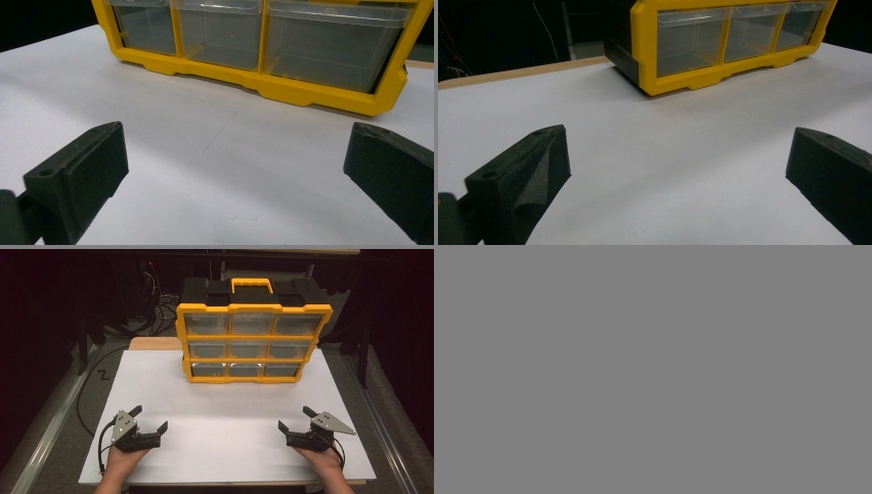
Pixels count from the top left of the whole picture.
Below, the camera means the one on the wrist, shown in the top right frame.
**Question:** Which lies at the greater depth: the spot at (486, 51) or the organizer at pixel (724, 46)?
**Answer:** spot at (486, 51)

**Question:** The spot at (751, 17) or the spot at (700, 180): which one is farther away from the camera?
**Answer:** spot at (751, 17)

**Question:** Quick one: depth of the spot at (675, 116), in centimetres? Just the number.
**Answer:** 26.6

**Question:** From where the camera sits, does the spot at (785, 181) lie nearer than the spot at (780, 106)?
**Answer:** yes

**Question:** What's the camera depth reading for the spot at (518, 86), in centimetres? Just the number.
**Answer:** 32.9

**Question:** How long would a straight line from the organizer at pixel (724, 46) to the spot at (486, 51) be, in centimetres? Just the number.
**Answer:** 135.0

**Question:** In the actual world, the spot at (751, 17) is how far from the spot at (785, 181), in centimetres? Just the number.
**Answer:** 25.0

